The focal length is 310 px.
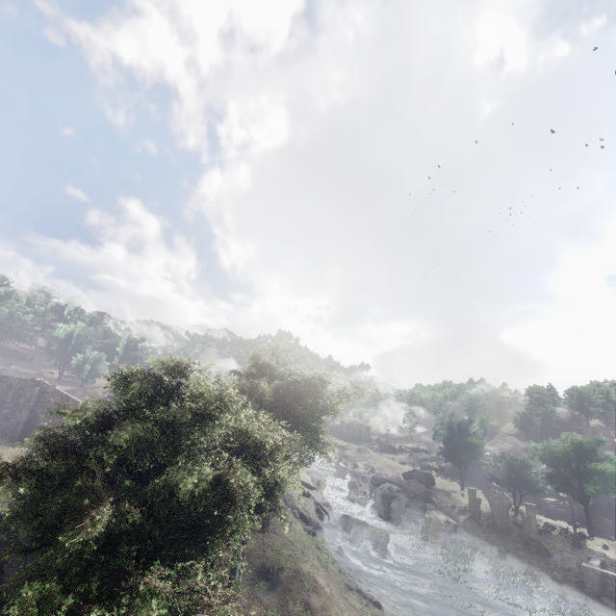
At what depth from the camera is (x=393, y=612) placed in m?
21.8

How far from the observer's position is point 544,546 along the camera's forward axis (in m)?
34.2

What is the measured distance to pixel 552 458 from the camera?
153 ft

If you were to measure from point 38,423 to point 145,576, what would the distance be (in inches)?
1371

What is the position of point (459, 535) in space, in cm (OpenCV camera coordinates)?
(1958, 2940, 3978)

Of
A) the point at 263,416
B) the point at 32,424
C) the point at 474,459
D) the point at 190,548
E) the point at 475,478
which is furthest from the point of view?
the point at 475,478

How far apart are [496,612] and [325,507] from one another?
60.7ft

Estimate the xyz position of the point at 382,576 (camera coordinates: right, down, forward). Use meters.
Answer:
(7.03, 25.28, 29.05)

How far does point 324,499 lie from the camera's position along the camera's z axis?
137 feet

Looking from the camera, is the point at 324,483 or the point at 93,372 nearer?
the point at 324,483

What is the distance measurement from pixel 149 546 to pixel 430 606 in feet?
94.3

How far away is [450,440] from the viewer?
5956 cm

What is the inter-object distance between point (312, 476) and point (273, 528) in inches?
1246

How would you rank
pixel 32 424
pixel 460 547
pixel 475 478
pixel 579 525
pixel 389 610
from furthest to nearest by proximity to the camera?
pixel 475 478 → pixel 579 525 → pixel 460 547 → pixel 32 424 → pixel 389 610

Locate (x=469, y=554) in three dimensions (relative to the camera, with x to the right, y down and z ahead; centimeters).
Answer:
(1899, 2908, 3628)

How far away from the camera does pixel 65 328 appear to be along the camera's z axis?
66.6 m

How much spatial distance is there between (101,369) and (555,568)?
71873mm

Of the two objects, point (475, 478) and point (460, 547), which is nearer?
point (460, 547)

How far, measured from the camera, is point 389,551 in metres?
34.5

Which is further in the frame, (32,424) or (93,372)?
(93,372)

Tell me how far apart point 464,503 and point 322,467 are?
3081cm

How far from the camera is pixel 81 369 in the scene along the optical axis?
2292 inches

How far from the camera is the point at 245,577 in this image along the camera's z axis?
51.8ft
